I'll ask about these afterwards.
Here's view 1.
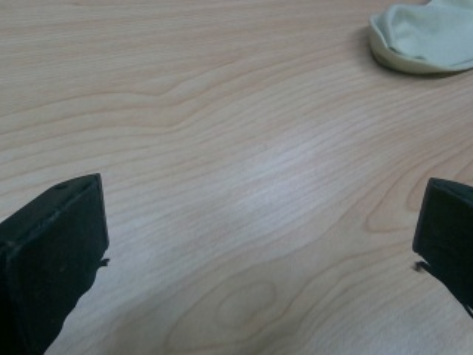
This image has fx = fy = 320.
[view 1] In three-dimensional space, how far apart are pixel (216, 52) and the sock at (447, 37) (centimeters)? around 20.1 centimetres
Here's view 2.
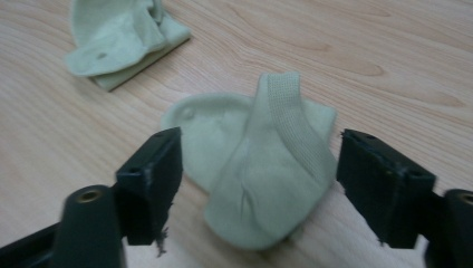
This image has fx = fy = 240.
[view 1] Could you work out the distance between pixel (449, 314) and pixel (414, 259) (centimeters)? around 2.4 centimetres
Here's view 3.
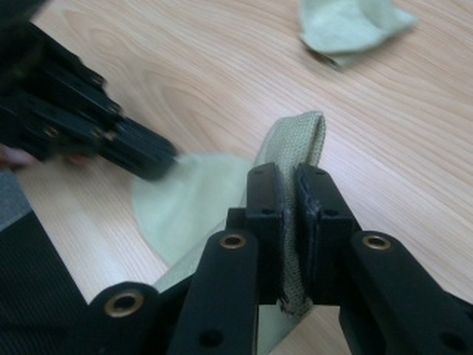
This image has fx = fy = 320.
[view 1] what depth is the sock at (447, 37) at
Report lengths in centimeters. around 26.9 centimetres
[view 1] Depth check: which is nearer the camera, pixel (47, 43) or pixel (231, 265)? pixel (231, 265)
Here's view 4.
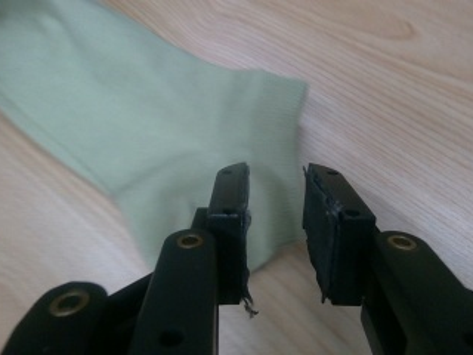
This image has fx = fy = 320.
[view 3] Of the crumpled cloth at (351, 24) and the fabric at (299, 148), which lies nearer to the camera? the fabric
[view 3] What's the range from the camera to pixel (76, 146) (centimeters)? around 17.9 centimetres
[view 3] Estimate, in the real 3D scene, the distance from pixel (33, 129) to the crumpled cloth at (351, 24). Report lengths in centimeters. around 22.8 centimetres
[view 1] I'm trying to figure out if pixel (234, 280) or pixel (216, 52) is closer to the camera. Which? pixel (234, 280)
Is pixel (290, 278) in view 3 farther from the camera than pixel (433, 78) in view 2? no
